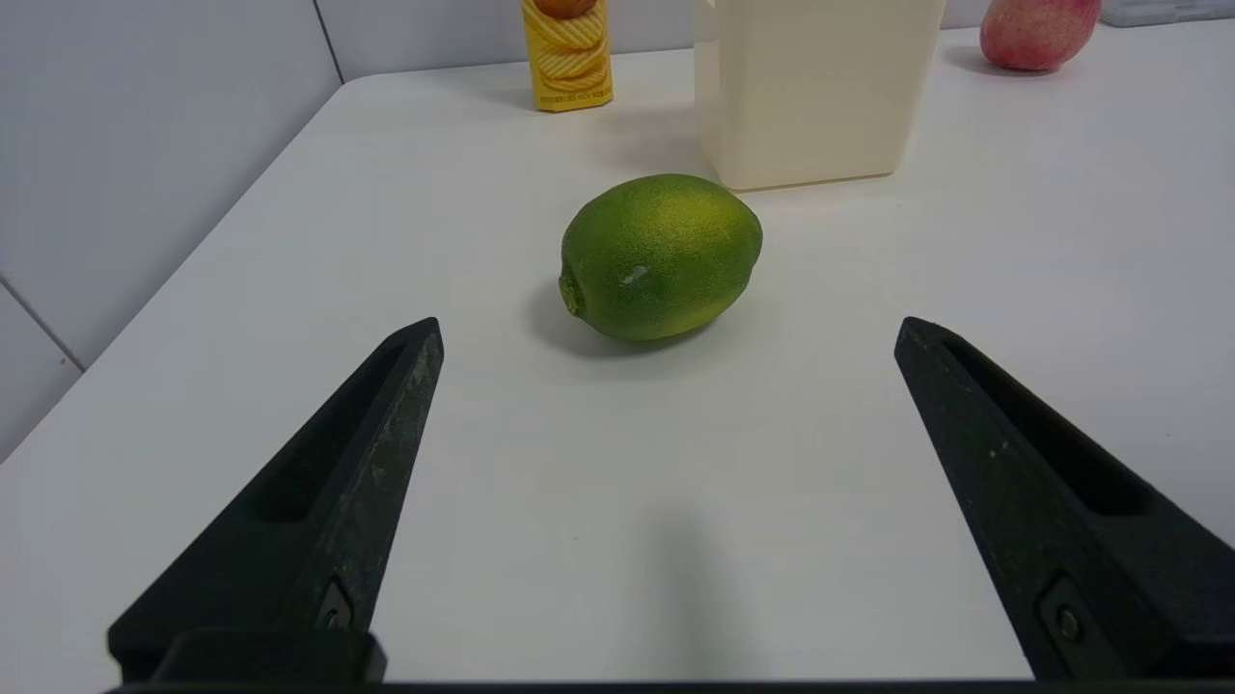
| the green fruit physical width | 3.2 inches |
